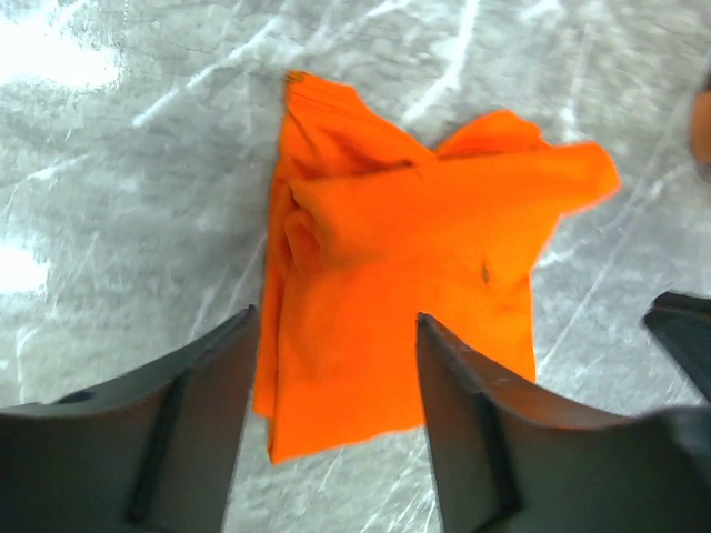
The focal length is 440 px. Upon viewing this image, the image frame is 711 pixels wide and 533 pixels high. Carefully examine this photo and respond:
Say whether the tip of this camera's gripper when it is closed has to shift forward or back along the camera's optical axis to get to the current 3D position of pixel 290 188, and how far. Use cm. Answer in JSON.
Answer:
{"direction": "forward", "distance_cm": 5.8}

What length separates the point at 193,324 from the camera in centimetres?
22.8

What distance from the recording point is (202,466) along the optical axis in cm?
9.5

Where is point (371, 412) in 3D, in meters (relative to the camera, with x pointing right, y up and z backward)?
(0.011, -0.087, -0.265)

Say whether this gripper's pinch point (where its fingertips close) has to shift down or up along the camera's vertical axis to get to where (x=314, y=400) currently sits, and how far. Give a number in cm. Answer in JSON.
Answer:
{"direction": "down", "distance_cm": 5.7}

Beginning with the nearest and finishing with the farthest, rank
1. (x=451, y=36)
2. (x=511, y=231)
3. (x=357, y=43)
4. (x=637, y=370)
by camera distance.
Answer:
1. (x=357, y=43)
2. (x=451, y=36)
3. (x=511, y=231)
4. (x=637, y=370)

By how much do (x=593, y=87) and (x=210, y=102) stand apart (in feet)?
0.904

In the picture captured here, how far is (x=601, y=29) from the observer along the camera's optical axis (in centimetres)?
30.2

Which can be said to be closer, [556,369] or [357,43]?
[357,43]

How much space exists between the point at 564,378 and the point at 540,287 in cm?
12.1

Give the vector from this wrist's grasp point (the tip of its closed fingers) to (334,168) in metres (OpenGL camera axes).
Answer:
(-0.004, 0.068, -0.068)

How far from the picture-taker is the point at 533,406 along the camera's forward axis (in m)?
0.073

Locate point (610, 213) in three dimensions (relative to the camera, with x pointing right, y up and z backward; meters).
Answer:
(0.222, 0.048, -0.373)

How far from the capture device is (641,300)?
444mm

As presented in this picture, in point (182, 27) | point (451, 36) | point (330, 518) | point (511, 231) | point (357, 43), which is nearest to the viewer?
point (182, 27)

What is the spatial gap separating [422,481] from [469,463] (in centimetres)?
31.7

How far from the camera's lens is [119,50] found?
0.581ft

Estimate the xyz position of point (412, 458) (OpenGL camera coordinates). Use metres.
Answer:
(0.047, -0.151, -0.346)

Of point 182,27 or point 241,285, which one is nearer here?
point 182,27

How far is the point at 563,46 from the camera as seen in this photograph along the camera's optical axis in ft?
0.952

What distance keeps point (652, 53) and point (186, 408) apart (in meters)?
0.415

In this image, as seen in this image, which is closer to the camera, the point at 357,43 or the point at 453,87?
the point at 357,43

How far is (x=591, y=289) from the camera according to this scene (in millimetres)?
394

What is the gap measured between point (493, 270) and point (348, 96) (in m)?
0.146

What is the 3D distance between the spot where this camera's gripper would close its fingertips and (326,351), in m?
0.093

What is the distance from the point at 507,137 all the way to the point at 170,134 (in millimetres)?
194

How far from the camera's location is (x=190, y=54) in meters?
0.190
